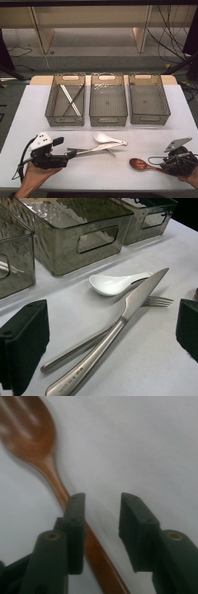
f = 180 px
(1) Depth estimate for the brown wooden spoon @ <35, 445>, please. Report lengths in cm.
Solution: 11
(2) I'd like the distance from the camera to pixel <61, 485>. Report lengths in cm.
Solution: 13
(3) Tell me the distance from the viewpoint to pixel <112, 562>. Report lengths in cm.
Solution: 13
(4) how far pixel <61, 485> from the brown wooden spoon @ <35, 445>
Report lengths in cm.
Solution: 3
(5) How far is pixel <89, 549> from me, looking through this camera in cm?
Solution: 10
